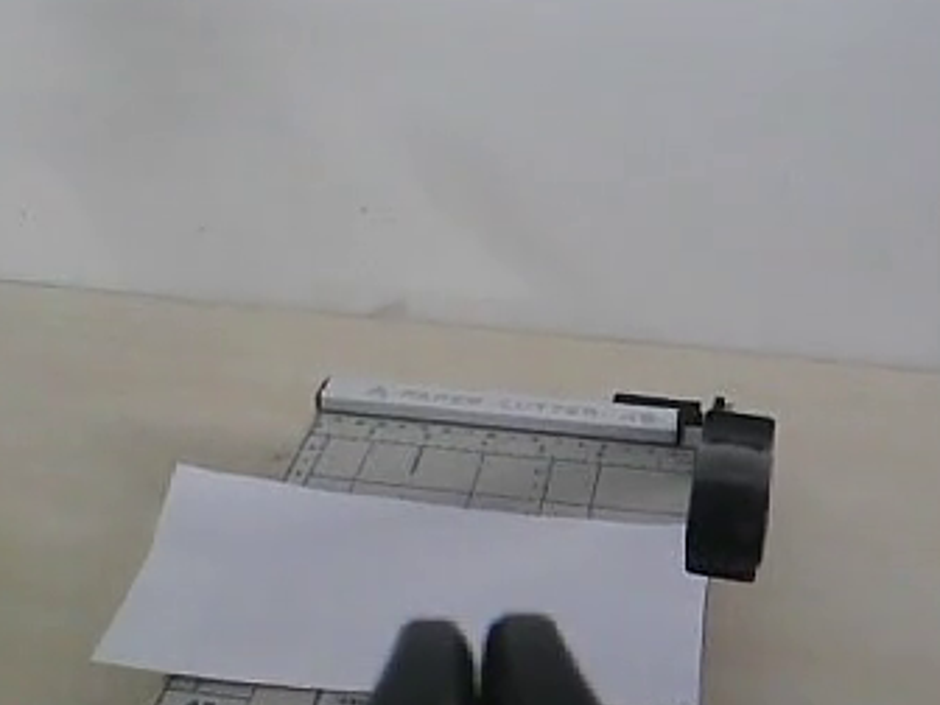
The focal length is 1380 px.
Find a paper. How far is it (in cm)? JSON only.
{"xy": [269, 586], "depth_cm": 51.6}
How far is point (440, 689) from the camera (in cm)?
10.1
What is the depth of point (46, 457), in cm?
66.5
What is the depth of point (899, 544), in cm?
59.7
